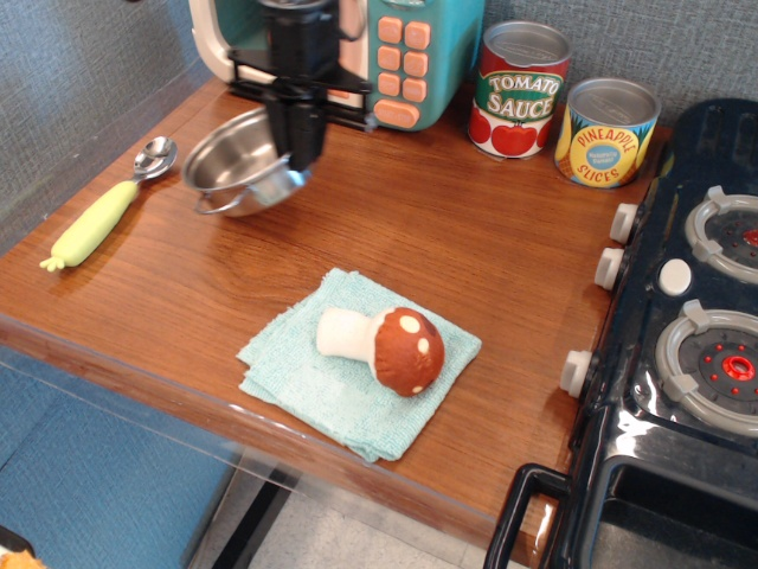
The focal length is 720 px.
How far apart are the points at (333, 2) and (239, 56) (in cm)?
7.1
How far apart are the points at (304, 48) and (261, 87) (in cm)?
5.6
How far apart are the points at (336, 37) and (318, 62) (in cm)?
2.5
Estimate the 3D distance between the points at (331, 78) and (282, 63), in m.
0.031
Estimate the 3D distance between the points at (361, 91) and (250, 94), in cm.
8.5
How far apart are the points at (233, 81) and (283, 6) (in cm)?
8.3
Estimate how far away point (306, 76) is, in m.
0.434
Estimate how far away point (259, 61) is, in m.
0.454
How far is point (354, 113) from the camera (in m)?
0.444
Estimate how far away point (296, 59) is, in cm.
43.0
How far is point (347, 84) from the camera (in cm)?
43.3
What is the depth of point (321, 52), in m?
0.437
